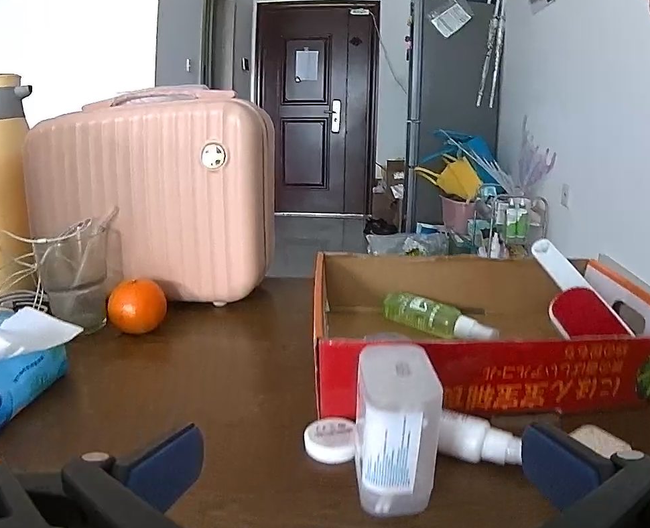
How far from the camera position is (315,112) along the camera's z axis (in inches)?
186.26

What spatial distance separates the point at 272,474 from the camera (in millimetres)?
304

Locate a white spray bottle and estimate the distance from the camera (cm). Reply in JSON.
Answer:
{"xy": [478, 437], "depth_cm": 30.2}

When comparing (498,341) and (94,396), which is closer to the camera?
(498,341)

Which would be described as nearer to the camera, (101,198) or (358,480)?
(358,480)

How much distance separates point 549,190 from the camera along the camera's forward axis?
204.2 centimetres

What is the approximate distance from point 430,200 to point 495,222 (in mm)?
1052

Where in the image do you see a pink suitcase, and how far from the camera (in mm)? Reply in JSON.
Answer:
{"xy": [153, 202], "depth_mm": 539}

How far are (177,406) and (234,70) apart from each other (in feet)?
13.493

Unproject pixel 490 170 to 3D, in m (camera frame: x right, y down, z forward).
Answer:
(0.821, -0.478, 2.389)

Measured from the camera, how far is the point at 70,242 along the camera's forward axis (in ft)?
1.674

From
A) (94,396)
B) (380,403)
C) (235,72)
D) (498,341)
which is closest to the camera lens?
(380,403)

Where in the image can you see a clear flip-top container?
(397, 430)

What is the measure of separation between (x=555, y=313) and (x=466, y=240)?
2.125 metres

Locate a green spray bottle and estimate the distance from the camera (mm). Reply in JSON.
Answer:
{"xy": [437, 314], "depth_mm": 497}

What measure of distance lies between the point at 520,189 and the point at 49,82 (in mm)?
2775

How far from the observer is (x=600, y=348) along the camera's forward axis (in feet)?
1.099

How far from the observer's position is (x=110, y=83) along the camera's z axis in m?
2.601

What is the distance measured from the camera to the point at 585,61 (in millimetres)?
1602

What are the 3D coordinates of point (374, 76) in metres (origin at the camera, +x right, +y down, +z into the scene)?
(0.447, -1.812, 4.576)

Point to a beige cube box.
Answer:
(602, 440)

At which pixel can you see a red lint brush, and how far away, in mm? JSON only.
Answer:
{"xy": [585, 307], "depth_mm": 428}

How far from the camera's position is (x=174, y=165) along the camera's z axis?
526 millimetres
